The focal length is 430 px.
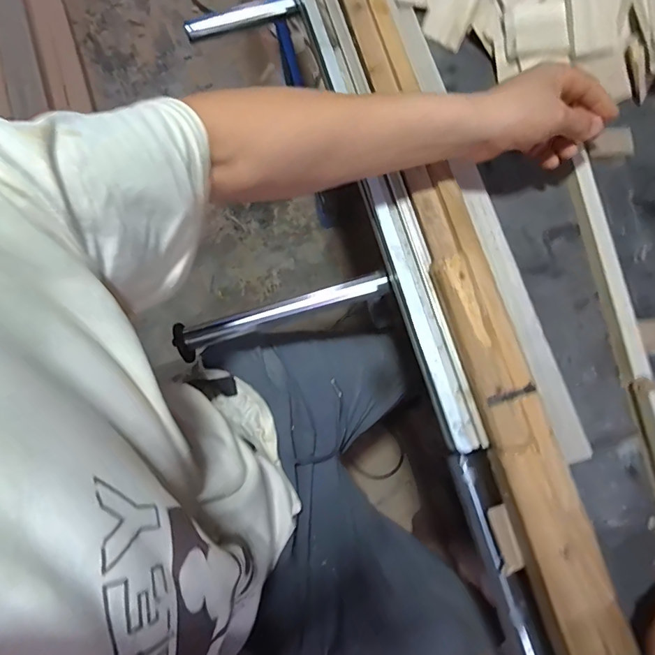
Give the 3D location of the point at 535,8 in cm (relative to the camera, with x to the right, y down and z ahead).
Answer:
(23.0, -35.4, 47.5)

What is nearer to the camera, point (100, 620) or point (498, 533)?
point (100, 620)

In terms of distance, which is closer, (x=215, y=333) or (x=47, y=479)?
(x=47, y=479)

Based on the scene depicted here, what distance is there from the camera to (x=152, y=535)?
8.21 inches

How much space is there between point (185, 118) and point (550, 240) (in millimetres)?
392

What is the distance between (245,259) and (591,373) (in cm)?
107.6

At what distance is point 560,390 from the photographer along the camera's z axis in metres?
0.434

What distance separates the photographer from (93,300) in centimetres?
23.3

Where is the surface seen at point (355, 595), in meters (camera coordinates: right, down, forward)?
(0.034, 0.327, 0.521)

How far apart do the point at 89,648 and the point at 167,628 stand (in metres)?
0.042

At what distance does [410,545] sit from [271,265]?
3.015 feet

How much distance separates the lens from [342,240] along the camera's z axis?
1343mm

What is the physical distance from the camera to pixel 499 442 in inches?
15.78

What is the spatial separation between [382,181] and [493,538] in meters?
0.397

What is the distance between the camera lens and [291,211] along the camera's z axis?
137.3 cm

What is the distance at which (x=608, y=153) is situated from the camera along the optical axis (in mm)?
478

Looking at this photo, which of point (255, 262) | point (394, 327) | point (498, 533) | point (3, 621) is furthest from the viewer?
point (255, 262)

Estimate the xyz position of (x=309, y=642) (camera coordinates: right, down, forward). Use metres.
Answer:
(-0.021, 0.371, 0.505)

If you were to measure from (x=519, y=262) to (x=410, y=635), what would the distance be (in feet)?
1.590

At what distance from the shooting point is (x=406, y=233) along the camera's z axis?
0.477m

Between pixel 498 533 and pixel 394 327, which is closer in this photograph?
pixel 498 533

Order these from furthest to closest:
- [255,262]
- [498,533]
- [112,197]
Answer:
[255,262] → [498,533] → [112,197]

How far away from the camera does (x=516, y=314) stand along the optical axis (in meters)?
0.449
